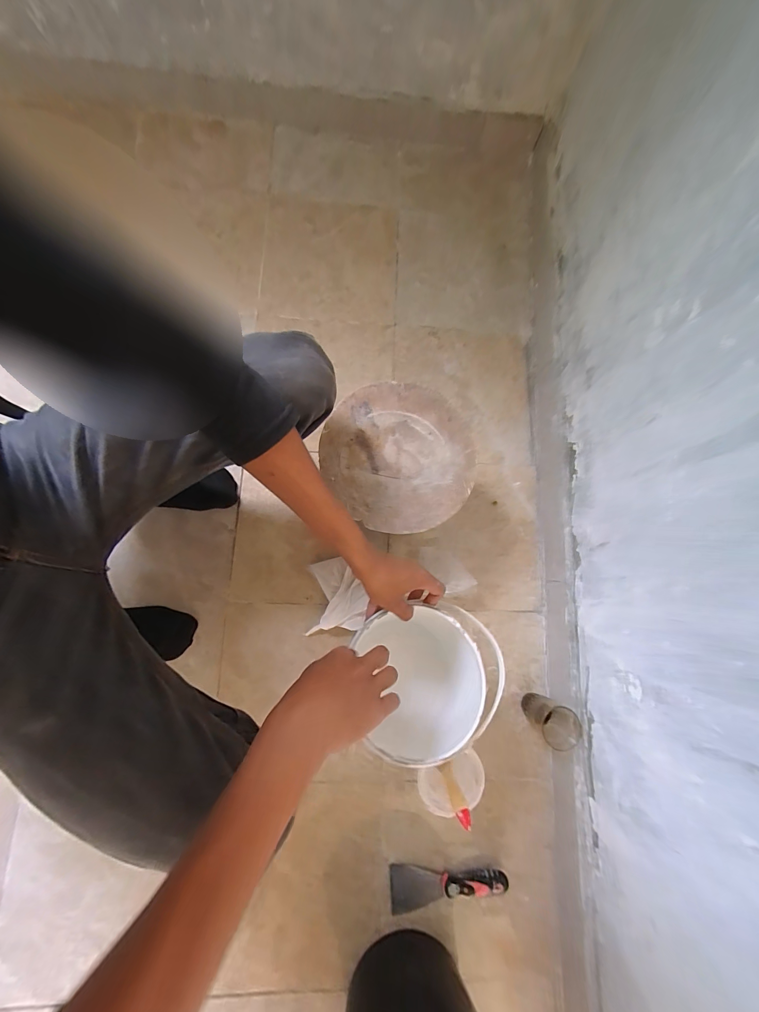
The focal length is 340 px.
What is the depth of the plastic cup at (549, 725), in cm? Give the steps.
Opposite edges: (526, 693), (572, 749)
Physical span across the view ≈ 12.9 cm
Span in pixels = √((572 − 526)² + (749 − 693)²) = 72 px
Depth = focal length × physical span / span in pixels = 340 × 12.9 / 72 = 60.9 cm
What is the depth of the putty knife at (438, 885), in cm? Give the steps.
Opposite edges: (389, 889), (508, 889)
Physical span across the view ≈ 20.0 cm
Span in pixels = 508 − 389 = 119 px
Depth = focal length × physical span / span in pixels = 340 × 20.0 / 119 = 57.1 cm
